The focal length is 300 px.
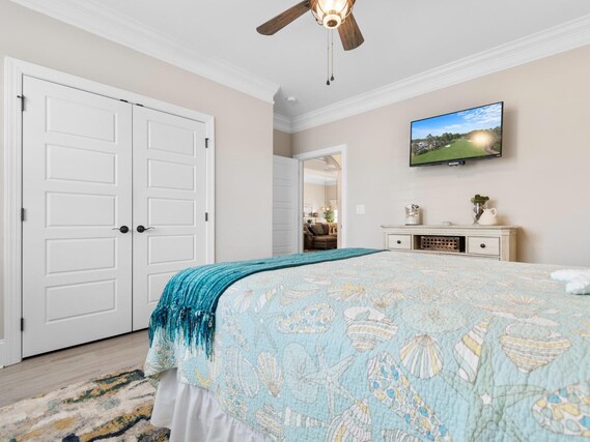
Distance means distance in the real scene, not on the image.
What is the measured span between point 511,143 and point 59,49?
414cm

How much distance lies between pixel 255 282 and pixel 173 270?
7.31 ft

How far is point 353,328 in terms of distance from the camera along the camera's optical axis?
791 millimetres

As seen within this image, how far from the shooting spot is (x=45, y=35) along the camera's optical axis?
2.39 m

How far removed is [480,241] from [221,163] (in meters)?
2.82

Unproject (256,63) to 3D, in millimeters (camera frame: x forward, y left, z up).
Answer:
(3412, 427, 1762)

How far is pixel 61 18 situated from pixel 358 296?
3152 mm

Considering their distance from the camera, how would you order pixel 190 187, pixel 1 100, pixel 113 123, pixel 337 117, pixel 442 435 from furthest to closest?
pixel 337 117
pixel 190 187
pixel 113 123
pixel 1 100
pixel 442 435

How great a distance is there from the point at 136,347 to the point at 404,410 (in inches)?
97.9

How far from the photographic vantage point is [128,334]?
2785 mm

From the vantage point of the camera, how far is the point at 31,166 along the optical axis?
7.56 ft

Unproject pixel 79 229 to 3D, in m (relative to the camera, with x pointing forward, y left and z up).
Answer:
(2.53, 1.77, -0.07)

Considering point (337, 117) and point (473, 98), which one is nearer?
point (473, 98)

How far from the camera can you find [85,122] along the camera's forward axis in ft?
8.38

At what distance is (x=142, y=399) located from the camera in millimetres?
1720

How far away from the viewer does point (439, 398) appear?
603mm

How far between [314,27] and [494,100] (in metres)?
2.00

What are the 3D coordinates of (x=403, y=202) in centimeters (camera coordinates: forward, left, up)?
(381, -137, 24)

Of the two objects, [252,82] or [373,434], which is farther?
[252,82]

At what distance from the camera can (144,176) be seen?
288 centimetres

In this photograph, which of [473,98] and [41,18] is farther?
[473,98]

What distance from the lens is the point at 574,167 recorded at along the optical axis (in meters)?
2.69

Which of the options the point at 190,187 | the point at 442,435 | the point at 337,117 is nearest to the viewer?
the point at 442,435
